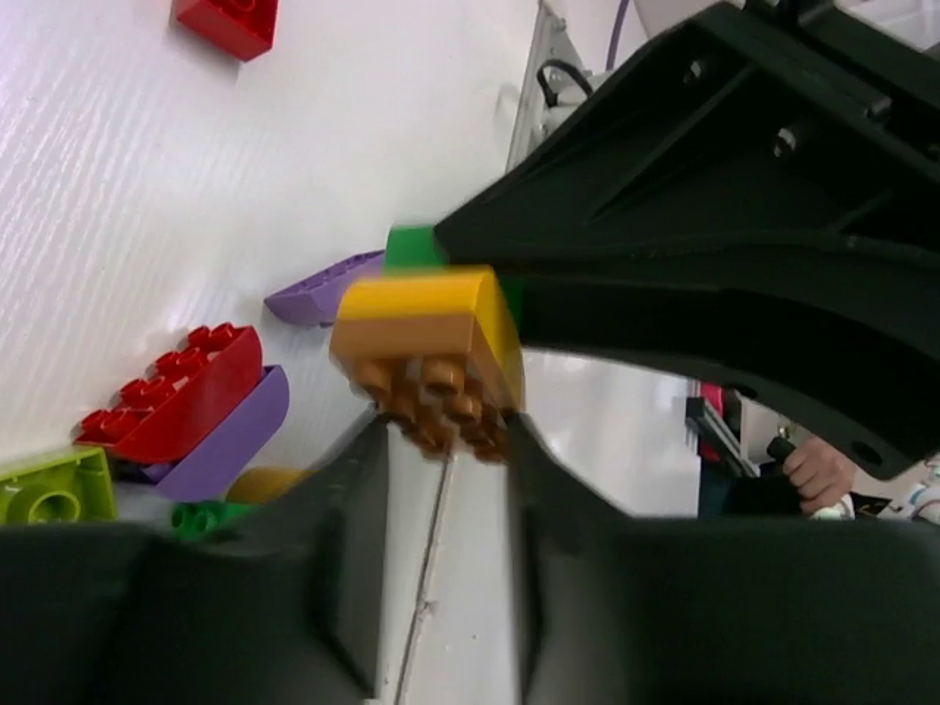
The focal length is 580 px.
* **range to the purple brick at (309, 301) from gripper tips (metres):** 0.123
* **lateral move to align with the lime-green brick at (63, 485) (metres; positive means left):** 0.119
* **depth reading for the lime-green brick at (63, 485) (metres):** 0.175
